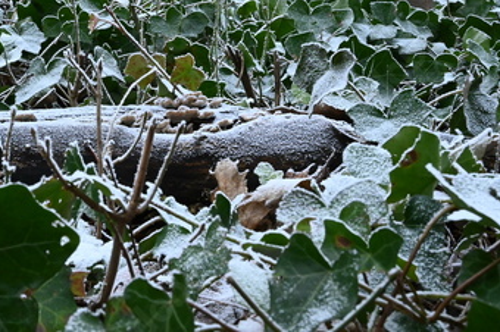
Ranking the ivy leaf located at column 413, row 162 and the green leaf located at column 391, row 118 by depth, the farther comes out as the green leaf.
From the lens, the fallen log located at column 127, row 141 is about 1.56 m away.
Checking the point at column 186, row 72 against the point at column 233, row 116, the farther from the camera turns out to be the point at column 186, row 72.
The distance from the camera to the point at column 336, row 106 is 1.61 m.
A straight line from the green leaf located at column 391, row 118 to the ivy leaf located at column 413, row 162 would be 0.45 m long.
